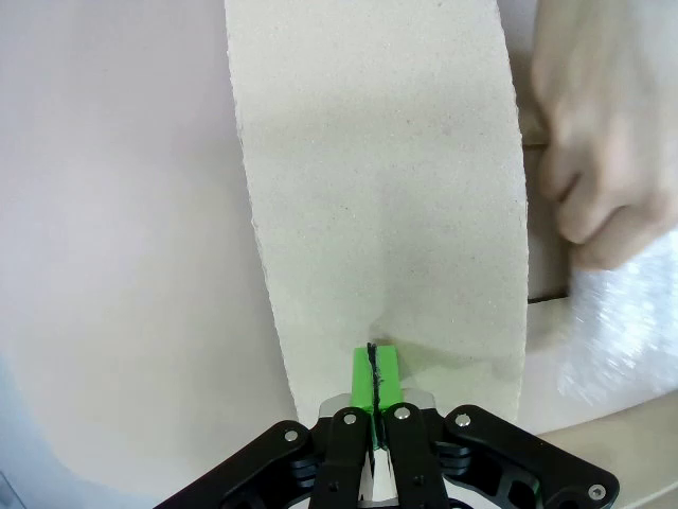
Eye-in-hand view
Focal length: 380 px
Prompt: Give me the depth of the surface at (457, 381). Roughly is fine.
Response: ~15 centimeters

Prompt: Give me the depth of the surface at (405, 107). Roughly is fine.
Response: ~13 centimeters

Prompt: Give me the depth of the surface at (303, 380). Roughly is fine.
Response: ~16 centimeters

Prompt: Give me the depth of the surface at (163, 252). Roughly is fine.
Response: ~25 centimeters

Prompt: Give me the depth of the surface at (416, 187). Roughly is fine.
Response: ~13 centimeters

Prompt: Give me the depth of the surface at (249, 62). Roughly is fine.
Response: ~13 centimeters

